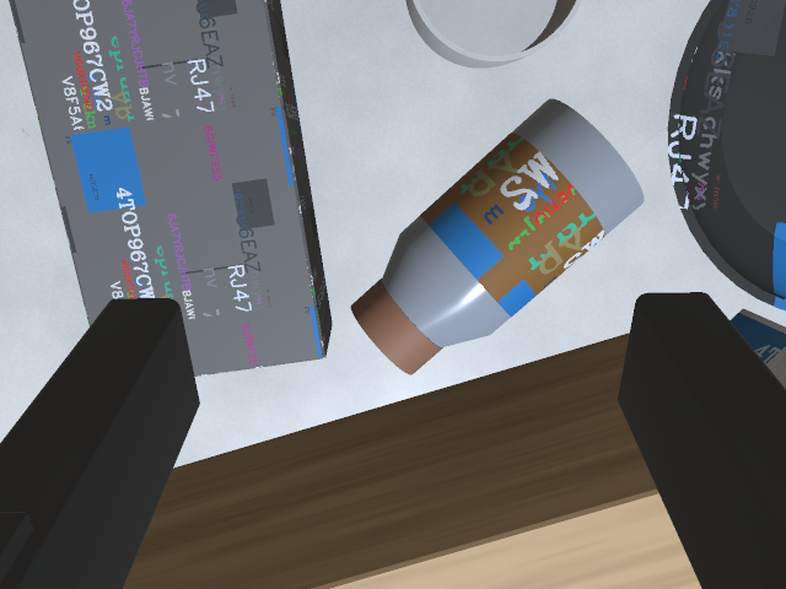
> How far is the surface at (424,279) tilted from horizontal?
37°
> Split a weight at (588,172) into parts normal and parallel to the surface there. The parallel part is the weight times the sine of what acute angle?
5°
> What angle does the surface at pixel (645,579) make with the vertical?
90°
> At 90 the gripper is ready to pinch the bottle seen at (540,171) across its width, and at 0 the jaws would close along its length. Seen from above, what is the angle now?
41°
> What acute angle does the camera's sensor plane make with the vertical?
77°
